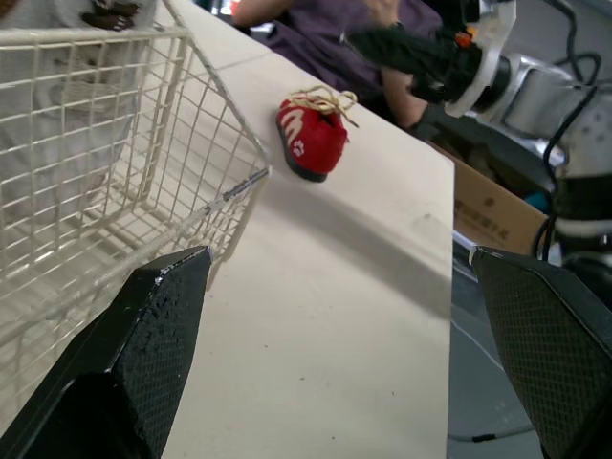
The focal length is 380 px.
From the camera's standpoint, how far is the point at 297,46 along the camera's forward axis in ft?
3.044

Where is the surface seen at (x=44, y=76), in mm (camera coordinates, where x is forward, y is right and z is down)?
(133, -94, -54)

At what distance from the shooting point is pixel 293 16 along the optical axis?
3.084 ft

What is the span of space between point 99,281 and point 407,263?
0.296m

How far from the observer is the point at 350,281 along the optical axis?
1.001 feet

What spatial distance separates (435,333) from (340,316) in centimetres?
9.1

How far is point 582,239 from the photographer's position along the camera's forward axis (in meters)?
0.302

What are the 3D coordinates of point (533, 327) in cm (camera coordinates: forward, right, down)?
(7.4, 4.4, 1.9)

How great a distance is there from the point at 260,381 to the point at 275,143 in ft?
0.895

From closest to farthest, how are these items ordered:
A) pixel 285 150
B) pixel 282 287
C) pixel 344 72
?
pixel 282 287 → pixel 285 150 → pixel 344 72

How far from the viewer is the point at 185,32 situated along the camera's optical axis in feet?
0.516

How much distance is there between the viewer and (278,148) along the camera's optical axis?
411 millimetres

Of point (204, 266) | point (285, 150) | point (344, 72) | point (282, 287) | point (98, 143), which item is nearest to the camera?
point (204, 266)

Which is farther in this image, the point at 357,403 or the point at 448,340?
the point at 448,340

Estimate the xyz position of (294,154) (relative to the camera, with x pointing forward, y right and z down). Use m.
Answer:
(0.377, -0.014, -0.074)

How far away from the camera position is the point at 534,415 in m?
0.073

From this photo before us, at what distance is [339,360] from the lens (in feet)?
0.790

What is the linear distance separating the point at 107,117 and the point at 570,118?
325mm

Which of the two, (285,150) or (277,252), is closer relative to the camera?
(277,252)

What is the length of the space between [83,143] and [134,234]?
0.078 metres

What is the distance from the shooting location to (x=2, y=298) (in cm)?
17.3

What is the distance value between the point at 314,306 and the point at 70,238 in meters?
0.157

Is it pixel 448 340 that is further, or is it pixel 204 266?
pixel 448 340
